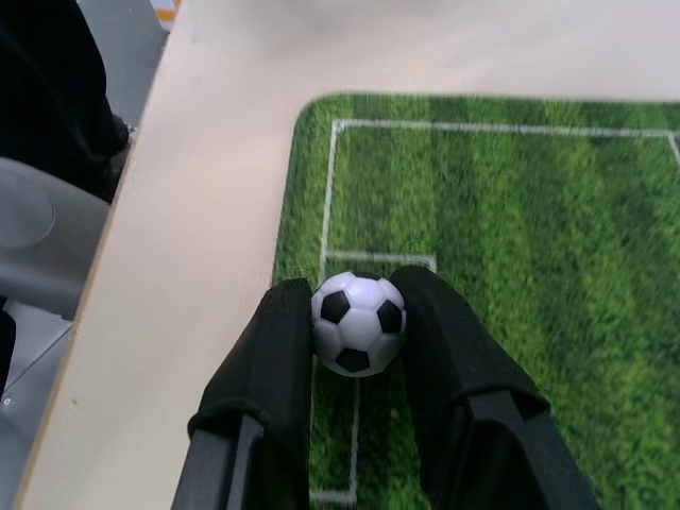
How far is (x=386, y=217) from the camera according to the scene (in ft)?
0.391

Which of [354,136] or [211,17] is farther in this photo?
[211,17]

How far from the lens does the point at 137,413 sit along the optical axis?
0.335 feet

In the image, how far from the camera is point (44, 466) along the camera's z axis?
0.306 feet

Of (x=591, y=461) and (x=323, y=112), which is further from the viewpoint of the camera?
(x=323, y=112)

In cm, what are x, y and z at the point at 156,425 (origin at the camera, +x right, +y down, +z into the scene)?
(-4.3, 4.1, 10.0)

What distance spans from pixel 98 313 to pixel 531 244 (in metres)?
0.117

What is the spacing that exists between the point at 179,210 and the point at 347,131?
0.057 metres

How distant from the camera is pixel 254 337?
0.071 meters

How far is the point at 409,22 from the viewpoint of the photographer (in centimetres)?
16.3

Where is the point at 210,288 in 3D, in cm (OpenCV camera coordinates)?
(-3.4, 0.9, 11.5)

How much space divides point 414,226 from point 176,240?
68 mm

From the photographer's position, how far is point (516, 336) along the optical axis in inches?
4.04

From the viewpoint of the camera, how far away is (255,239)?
0.121 metres

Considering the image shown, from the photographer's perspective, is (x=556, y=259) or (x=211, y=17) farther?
(x=211, y=17)

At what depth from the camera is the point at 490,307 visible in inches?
4.19

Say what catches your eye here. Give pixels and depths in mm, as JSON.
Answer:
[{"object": "round patched soccer ball", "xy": [358, 322], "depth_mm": 81}]

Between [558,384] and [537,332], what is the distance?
1.3 cm
